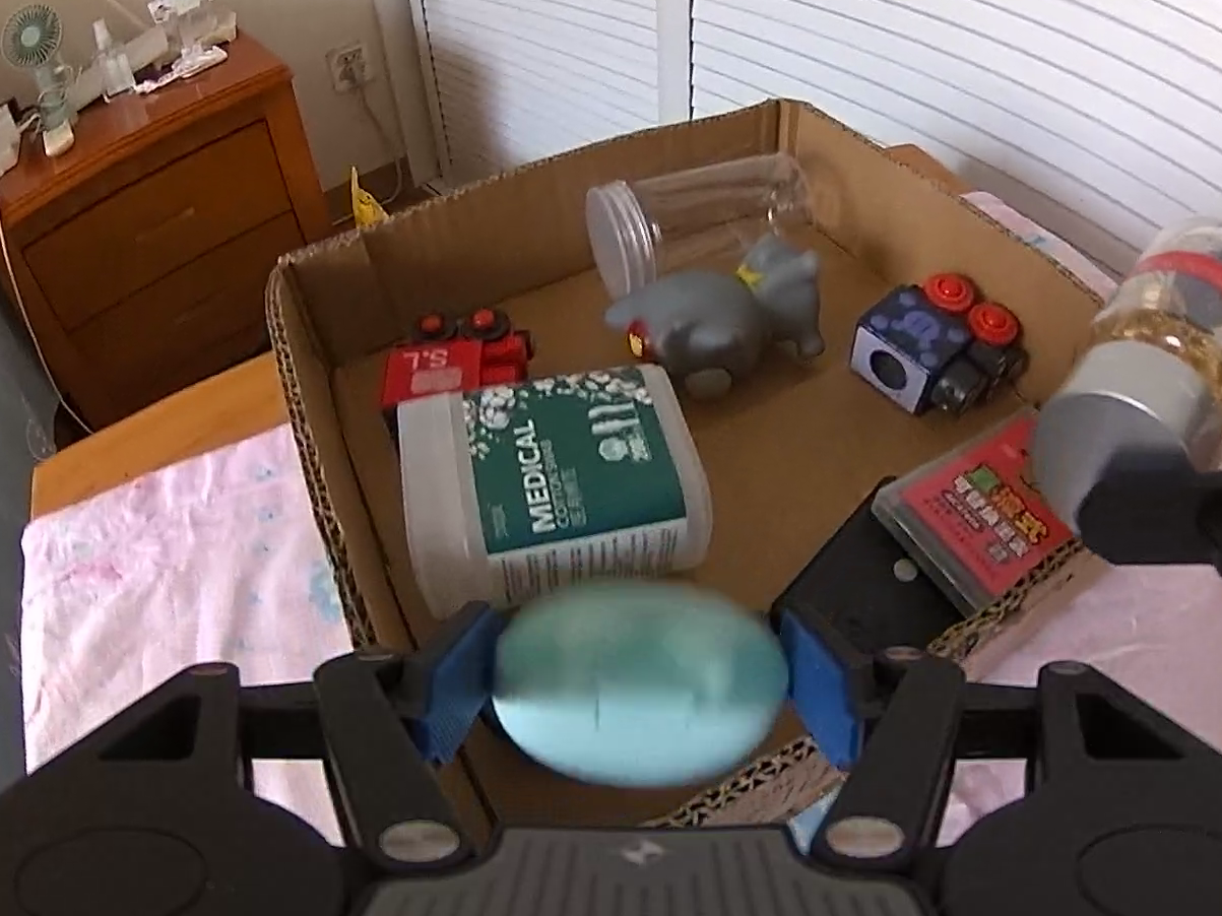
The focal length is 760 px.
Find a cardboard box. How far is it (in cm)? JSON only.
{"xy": [793, 447], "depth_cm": 26.5}
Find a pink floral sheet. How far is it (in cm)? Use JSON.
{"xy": [195, 562], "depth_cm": 25.9}
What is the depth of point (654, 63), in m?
0.775
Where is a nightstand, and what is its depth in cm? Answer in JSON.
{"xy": [144, 241], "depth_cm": 81.4}
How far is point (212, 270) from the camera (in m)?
0.918
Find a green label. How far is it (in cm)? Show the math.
Pixel: (568, 456)
Endpoints: (473, 475), (665, 439)
Apparent size = √((665 − 473)² + (475 − 439)²) = 195 px
Actual size ≈ 5.4 cm
Distance from the camera = focal length × actual size ÷ apparent size = 760 × 5.4 ÷ 195 = 21.0 cm
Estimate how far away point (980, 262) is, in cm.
27.0
